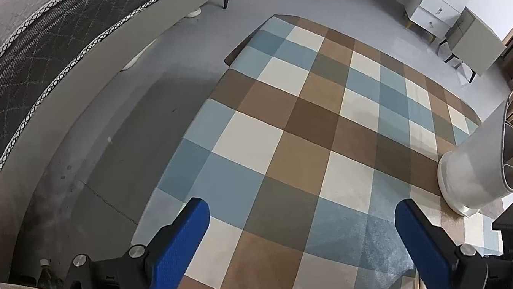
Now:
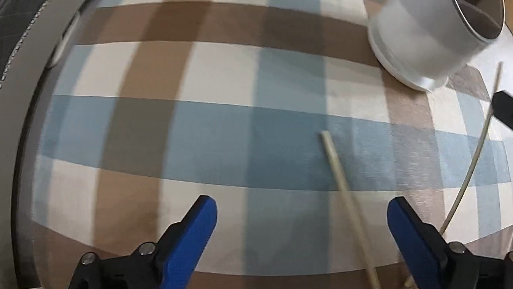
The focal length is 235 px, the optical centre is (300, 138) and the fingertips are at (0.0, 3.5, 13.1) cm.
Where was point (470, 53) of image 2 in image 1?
[500, 196]
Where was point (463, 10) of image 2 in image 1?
[505, 171]
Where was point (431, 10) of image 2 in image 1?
[487, 170]
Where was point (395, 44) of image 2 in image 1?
[456, 184]
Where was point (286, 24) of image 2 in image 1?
[389, 153]
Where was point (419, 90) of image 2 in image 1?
[461, 215]
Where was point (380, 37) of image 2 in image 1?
[446, 175]
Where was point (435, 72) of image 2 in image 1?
[474, 205]
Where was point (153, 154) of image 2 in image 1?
[298, 233]
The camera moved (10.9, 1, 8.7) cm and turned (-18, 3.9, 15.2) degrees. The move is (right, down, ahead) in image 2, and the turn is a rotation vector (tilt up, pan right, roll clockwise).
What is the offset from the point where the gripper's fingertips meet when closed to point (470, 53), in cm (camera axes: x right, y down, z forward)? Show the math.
Match in image 1: (500, 196)
Lens distortion: too large to triangulate
Depth by eye ≈ 16.2 cm
Right of the camera ≈ 15.5 cm
Down from the camera ≈ -7.7 cm
From the fingertips = (right, down, depth) − fingertips = (15.5, -7.7, 16.2) − (0.0, 3.5, 13.1) = (15.5, -11.2, 3.1) cm
Would the fingertips close on that exact spot? no
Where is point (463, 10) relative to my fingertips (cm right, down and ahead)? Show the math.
Match in image 1: (505, 171)
Lens distortion: too large to triangulate
Depth by eye ≈ 14.4 cm
Right of the camera ≈ 14.1 cm
Down from the camera ≈ -11.1 cm
From the fingertips = (right, down, depth) − fingertips = (14.1, -11.1, 14.4) − (0.0, 3.5, 13.1) = (14.1, -14.6, 1.3) cm
Would the fingertips close on that exact spot? no
